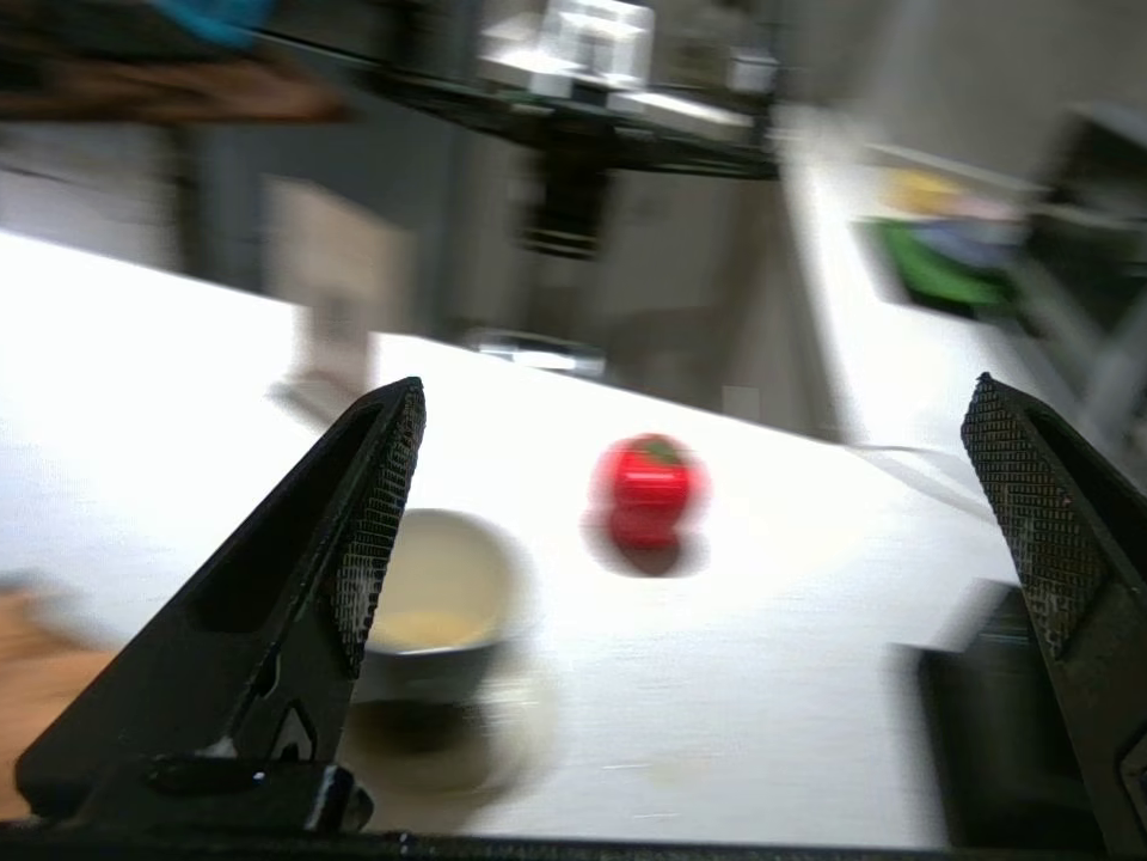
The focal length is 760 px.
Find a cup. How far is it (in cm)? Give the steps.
Location: (451, 593)
Edge pixels: (423, 703), (474, 518)
Size in pixels = sqrt((474 - 423)^2 + (703 - 518)^2) = 192 px
Real size ≈ 8.8 cm
Distance from the camera = focal length * real size / size in pixels = 760 * 8.8 / 192 = 34.8 cm
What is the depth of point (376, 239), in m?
0.470
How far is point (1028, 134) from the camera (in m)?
1.552
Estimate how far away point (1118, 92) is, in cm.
142.2
